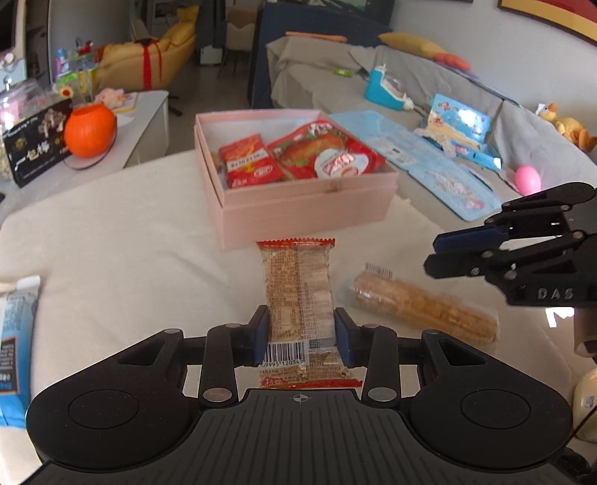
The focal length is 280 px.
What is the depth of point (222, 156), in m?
0.352
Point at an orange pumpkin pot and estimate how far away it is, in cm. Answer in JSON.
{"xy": [90, 130], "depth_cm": 48.6}
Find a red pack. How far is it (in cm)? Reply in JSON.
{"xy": [249, 164], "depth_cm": 31.8}
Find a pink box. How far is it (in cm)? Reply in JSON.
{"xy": [245, 216], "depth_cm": 23.8}
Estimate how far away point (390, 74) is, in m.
0.988
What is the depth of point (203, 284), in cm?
22.8
